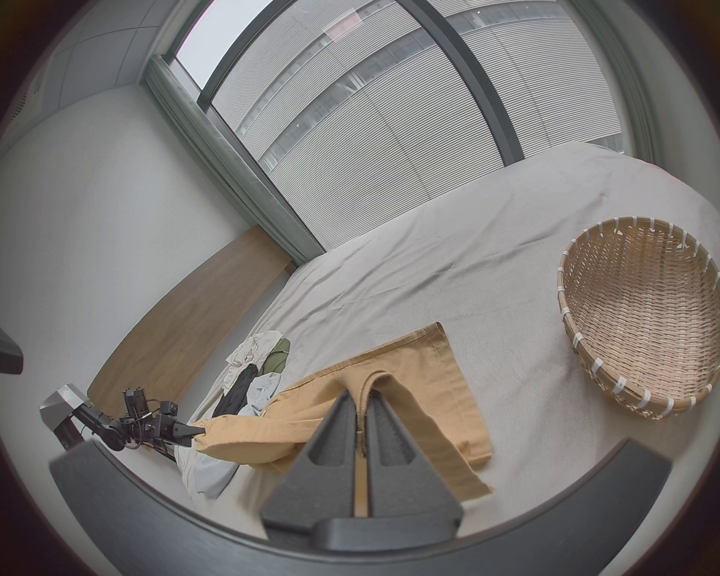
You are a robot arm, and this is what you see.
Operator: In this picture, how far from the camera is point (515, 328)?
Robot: 24.2 centimeters or so.
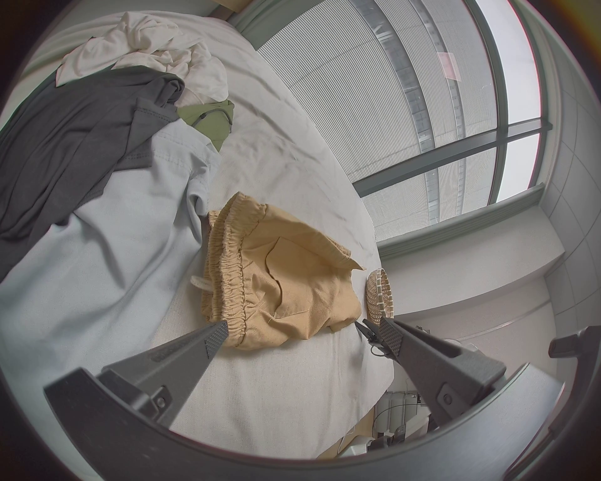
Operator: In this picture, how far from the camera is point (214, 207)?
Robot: 19.7 centimeters or so.
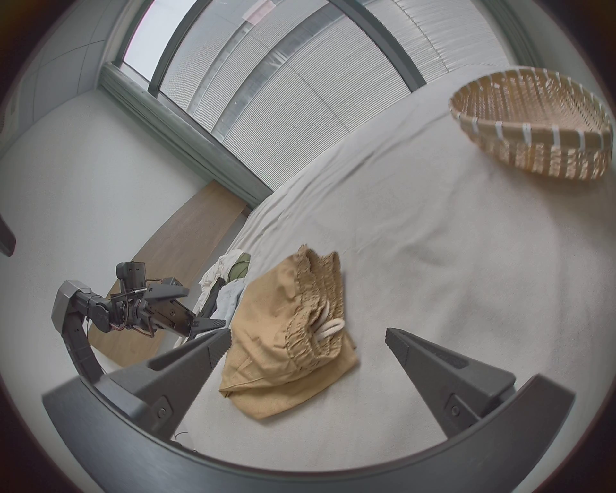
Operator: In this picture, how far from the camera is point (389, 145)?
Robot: 38.0 centimeters or so.
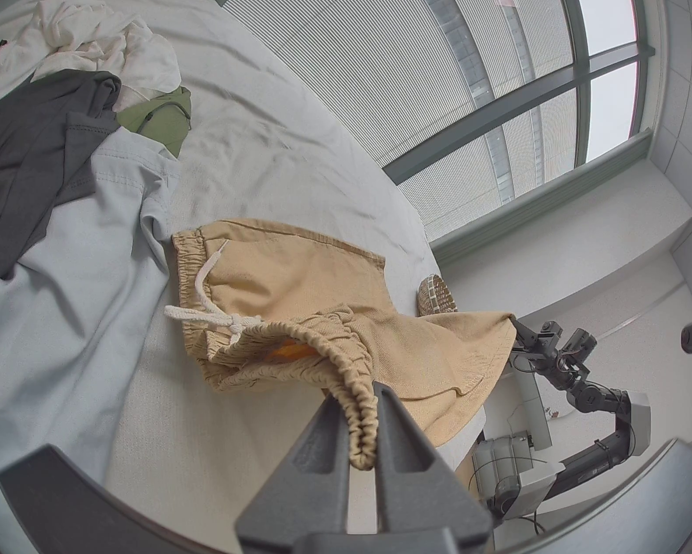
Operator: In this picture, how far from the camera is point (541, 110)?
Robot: 96.5 centimeters or so.
